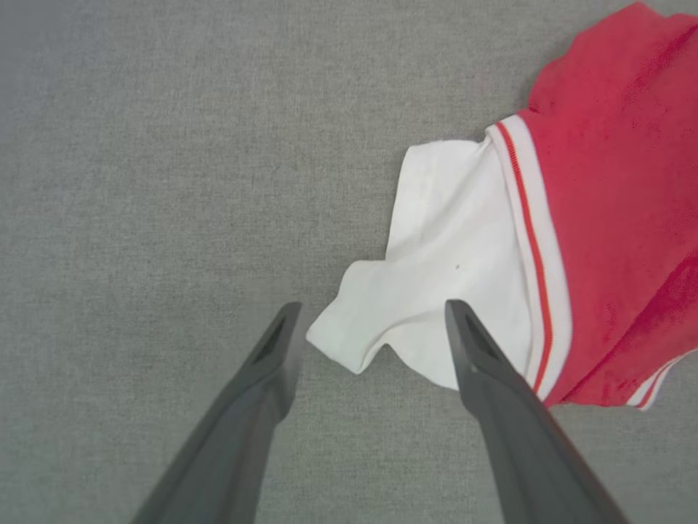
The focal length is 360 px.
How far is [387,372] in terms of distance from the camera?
189 mm

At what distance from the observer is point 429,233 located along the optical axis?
192mm

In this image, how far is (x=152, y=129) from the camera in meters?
0.219

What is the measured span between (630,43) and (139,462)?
356 mm

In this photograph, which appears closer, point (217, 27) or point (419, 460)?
point (419, 460)

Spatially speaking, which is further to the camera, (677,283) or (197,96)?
(197,96)

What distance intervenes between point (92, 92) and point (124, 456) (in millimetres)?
215

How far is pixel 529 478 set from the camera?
5.9 centimetres

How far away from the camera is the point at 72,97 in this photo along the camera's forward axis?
23.1cm

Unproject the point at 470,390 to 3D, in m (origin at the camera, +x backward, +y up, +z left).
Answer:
(-0.082, -0.030, -0.028)

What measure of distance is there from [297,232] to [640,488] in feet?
0.767

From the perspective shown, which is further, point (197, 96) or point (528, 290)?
point (197, 96)

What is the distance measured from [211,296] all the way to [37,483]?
0.138 metres

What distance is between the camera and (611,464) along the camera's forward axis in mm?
179

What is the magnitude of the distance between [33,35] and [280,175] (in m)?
0.205

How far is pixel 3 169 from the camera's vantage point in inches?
8.87

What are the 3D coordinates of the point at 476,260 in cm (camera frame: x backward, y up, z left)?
(-18.4, 0.1, -6.7)

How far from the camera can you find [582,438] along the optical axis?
0.593 feet

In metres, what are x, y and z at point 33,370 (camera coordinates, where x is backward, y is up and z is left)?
(-0.206, -0.059, 0.173)

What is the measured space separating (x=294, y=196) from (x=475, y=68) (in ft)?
0.442

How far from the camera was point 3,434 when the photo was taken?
20.4 centimetres
